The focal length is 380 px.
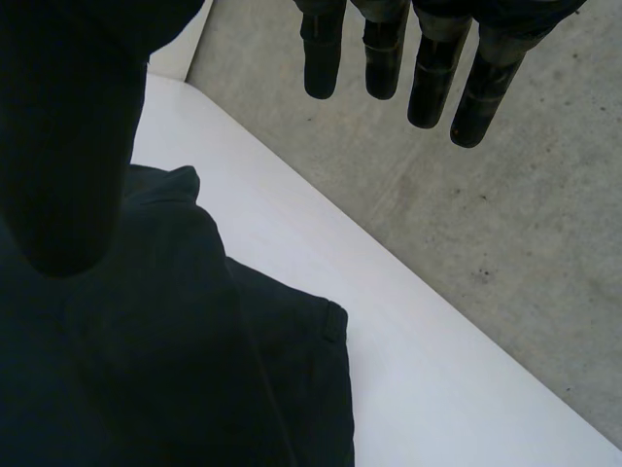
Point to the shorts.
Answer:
(195,341)

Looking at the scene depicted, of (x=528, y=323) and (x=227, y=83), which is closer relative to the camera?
(x=528, y=323)

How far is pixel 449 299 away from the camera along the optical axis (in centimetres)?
62.7

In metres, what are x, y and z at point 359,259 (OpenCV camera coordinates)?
(0.082, 0.046, 0.611)

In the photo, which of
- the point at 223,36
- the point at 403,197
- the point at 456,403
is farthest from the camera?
the point at 223,36

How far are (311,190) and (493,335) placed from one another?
1.292 ft

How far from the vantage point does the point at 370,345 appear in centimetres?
48.8

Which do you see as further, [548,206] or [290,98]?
[290,98]

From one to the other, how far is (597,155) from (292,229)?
0.43 meters

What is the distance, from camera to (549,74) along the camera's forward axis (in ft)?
1.69

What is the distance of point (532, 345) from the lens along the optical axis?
1.863 ft

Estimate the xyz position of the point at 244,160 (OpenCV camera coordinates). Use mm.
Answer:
(-116, -129, 706)

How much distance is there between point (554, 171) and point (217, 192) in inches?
19.11

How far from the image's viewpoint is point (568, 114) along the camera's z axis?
0.51m

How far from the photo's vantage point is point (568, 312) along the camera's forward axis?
536mm

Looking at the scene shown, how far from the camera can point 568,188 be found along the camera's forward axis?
51.9 centimetres

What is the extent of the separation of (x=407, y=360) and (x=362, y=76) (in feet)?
1.55

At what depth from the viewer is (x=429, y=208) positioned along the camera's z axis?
63.0 centimetres
